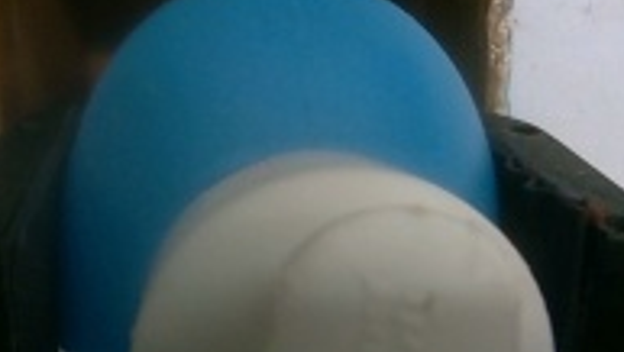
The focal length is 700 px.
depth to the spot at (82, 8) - 26.0 centimetres
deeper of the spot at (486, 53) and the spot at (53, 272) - the spot at (486, 53)
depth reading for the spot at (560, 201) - 8.1 centimetres
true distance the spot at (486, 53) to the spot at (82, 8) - 18.0 centimetres
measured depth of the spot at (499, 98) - 13.4 centimetres
